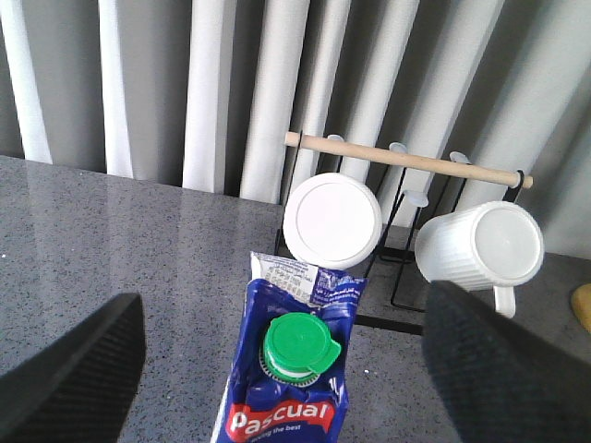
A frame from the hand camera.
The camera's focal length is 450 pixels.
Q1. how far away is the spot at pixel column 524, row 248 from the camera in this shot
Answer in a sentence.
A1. I'd estimate 41.0cm.

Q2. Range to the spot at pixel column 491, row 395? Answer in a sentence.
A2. Its depth is about 8.0cm.

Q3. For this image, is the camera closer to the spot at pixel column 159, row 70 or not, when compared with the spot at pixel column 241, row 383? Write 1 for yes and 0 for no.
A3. 0

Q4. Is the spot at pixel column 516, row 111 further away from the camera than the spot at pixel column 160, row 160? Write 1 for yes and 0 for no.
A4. 0

